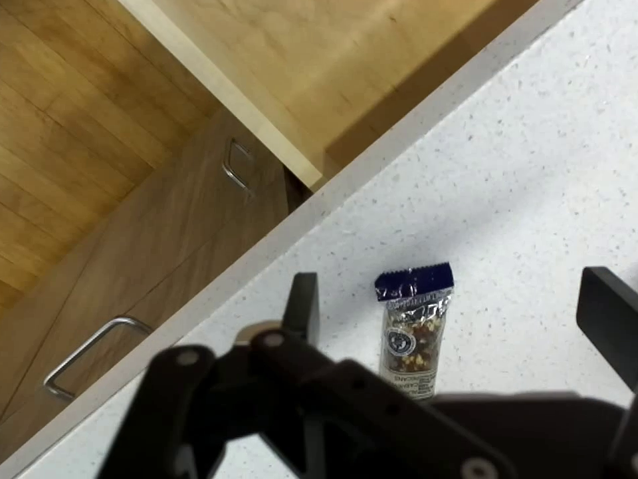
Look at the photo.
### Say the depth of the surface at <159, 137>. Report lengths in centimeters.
108.3 cm from the camera.

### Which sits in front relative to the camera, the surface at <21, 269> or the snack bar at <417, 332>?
Closer: the snack bar at <417, 332>

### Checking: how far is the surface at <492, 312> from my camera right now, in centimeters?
I'd say 30.1 cm.

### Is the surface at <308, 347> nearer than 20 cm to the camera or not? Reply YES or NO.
YES.

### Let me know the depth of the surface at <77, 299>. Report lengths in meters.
Roughly 0.716 m.

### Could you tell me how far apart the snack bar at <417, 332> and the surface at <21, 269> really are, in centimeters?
My estimate is 119.1 cm.

